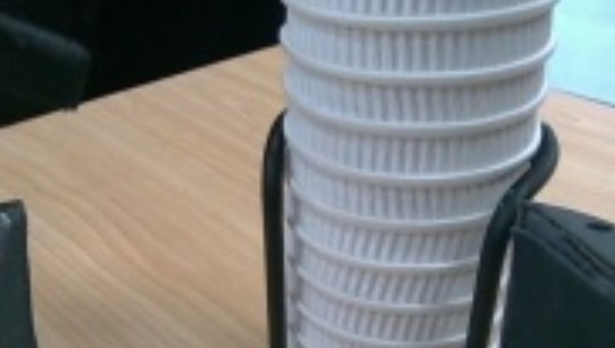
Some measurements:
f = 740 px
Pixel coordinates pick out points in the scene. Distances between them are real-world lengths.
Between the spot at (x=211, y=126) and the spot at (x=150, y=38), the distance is 971mm.
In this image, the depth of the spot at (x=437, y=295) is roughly 224mm.
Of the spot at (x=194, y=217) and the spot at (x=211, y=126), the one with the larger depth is the spot at (x=211, y=126).
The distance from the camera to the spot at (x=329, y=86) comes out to 204mm.
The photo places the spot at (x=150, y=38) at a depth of 1470mm.
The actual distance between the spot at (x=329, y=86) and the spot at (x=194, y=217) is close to 254mm.
